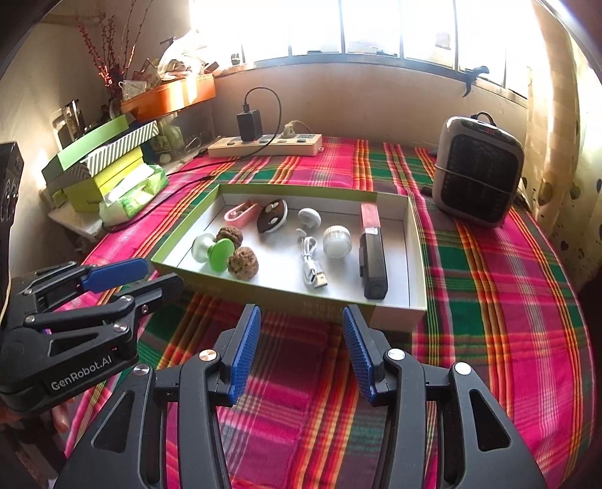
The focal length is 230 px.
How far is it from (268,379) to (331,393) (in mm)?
46

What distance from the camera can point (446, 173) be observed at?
9.12 inches

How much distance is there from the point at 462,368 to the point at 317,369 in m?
0.110

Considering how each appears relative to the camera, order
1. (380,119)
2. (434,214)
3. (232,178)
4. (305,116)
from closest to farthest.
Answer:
1. (434,214)
2. (232,178)
3. (380,119)
4. (305,116)

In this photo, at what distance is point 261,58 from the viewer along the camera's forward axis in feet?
1.498

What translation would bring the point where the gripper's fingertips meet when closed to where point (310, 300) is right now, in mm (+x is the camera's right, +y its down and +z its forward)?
(7, -3, 28)

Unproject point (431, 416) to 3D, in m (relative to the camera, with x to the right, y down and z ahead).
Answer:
(0.092, 0.114, 0.111)

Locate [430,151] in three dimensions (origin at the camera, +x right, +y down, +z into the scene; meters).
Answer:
(0.302, -0.232, 0.434)

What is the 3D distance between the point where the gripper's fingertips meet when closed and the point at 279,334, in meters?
0.054

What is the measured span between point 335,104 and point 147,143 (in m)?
0.526

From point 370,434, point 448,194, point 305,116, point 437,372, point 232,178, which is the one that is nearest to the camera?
point 437,372

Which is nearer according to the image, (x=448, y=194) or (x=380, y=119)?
(x=448, y=194)

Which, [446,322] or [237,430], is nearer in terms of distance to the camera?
[237,430]

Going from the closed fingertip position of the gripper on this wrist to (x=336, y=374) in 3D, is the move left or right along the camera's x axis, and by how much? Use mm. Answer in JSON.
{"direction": "right", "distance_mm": 26}

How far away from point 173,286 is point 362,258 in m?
0.150

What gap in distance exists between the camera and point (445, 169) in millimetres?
230

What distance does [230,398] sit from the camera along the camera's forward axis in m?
0.061

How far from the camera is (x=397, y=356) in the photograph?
0.073m

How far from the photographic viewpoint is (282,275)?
21.4cm

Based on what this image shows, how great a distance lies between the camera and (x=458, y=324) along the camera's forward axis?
0.159 metres

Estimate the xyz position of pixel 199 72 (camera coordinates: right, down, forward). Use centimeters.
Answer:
(-25.9, -47.1, 42.8)

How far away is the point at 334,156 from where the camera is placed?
0.422 m

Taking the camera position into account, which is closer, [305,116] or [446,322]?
[446,322]

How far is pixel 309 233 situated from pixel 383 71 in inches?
18.09

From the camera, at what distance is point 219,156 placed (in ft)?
1.572

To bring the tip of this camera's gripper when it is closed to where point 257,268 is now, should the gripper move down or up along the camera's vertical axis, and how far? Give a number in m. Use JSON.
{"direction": "up", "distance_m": 0.022}

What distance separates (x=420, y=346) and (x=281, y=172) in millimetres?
328
